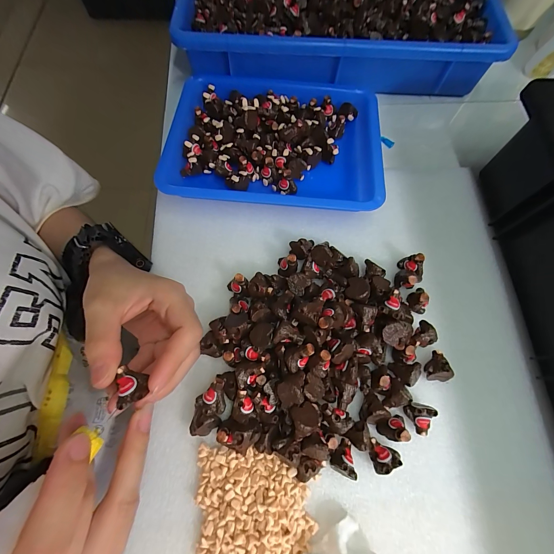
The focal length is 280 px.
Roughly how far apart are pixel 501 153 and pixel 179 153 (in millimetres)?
327

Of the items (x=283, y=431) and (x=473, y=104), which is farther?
(x=473, y=104)

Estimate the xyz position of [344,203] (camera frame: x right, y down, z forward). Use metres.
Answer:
(0.063, -0.069, 0.257)

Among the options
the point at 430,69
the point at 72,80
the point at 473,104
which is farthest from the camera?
the point at 72,80

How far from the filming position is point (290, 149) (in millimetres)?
290

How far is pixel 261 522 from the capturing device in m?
0.188

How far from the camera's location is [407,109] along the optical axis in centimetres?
36.2

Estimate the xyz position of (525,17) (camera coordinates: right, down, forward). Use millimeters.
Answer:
(328, -343, 366)

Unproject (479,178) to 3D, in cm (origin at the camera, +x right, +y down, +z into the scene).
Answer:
(22.3, -10.9, 30.8)

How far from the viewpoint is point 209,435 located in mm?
215

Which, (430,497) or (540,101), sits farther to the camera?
(540,101)

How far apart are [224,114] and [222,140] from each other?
41mm

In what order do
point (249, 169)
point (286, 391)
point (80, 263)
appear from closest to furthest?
point (286, 391) < point (80, 263) < point (249, 169)

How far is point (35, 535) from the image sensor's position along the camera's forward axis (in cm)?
11.1

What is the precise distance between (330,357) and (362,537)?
5.03 inches

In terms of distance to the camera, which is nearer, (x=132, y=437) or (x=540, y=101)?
(x=132, y=437)

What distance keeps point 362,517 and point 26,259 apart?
1.030 ft

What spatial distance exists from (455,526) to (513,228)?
244 millimetres

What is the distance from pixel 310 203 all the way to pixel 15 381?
0.269 meters

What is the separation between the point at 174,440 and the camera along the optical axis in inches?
8.41

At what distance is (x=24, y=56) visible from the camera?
1.366 metres

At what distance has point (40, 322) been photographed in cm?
20.1

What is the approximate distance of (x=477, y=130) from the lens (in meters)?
0.397
